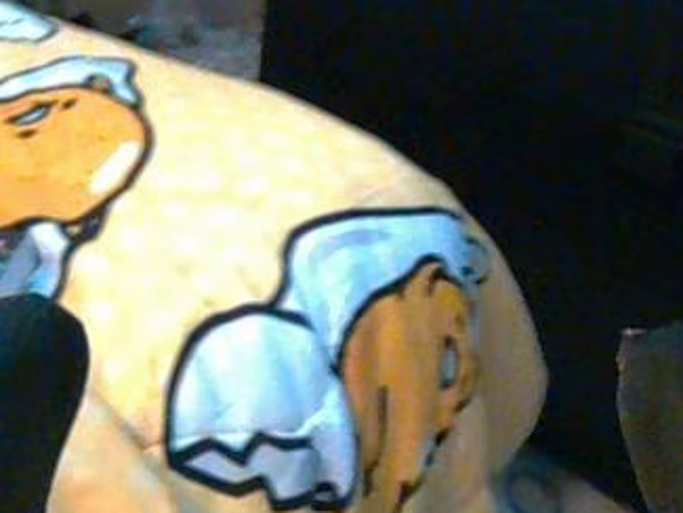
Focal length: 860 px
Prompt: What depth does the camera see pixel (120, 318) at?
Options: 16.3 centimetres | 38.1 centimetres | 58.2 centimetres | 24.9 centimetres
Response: 38.1 centimetres

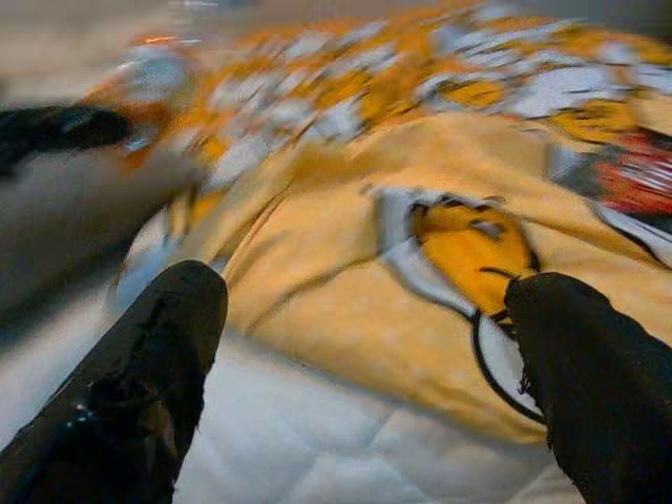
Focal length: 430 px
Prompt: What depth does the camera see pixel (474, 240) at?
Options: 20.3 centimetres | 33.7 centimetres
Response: 33.7 centimetres

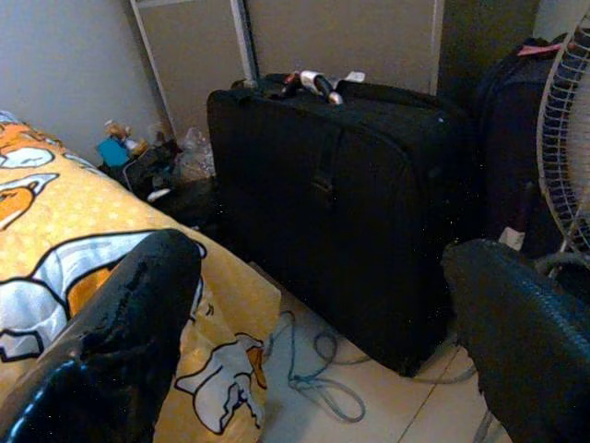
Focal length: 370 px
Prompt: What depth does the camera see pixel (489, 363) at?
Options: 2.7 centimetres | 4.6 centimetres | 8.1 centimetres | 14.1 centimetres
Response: 8.1 centimetres

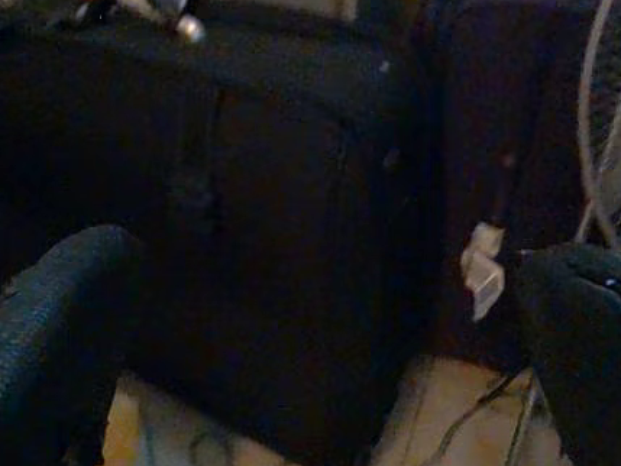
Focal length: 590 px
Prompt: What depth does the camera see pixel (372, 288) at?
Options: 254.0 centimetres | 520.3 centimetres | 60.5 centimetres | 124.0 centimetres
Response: 60.5 centimetres

